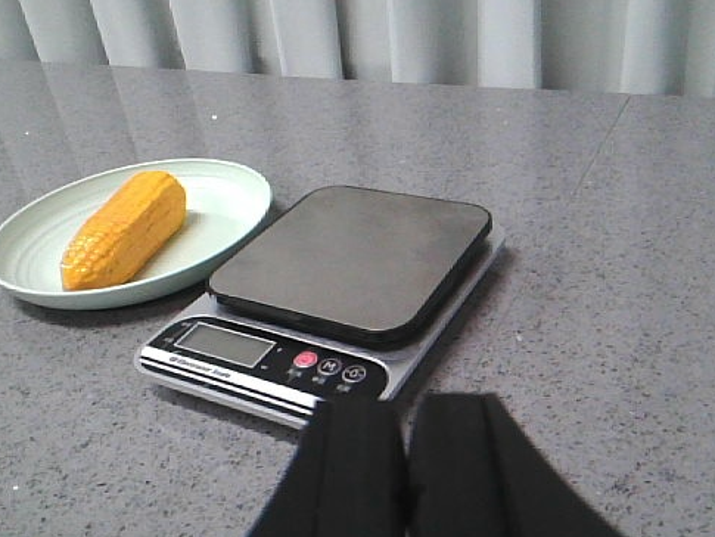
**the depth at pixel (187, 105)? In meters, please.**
0.826 meters.

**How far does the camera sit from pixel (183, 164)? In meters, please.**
0.616 meters.

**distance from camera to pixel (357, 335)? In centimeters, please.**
38.2 centimeters.

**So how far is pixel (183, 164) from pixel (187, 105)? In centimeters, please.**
23.6 centimeters.

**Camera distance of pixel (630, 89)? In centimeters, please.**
71.7 centimeters.

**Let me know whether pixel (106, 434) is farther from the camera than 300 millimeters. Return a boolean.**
True

